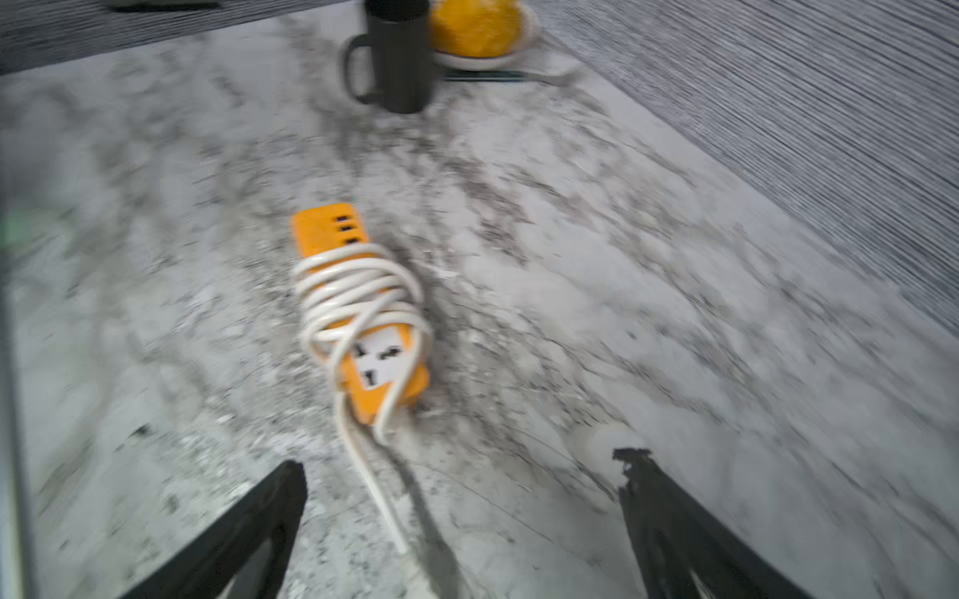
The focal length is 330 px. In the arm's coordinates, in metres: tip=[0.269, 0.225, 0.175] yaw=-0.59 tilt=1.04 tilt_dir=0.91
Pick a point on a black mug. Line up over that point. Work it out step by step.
Black mug: pixel (397, 57)
Spot straight below the gripper: (442, 506)
Gap right in the picture ~ -0.073 m
Gap up in the picture ~ 0.398 m
Picture right, in the arm's axes = (cos(yaw), sin(yaw)) = (cos(-0.59), sin(-0.59)) = (0.831, -0.556)
Picture up, in the arm's axes = (-sin(yaw), cos(yaw)) = (0.556, 0.831)
Move = gap right * picture right + gap up * picture up = -0.073 * (0.831, -0.556) + 0.398 * (0.556, 0.831) = (0.161, 0.371) m
Target = tip + move = (0.269, 0.225) + (0.161, 0.371) = (0.430, 0.596) m
Distance to move = sqrt(0.161**2 + 0.371**2) = 0.404 m
Lined up before moving (within 0.02 m)? 0.404 >= 0.02, so no
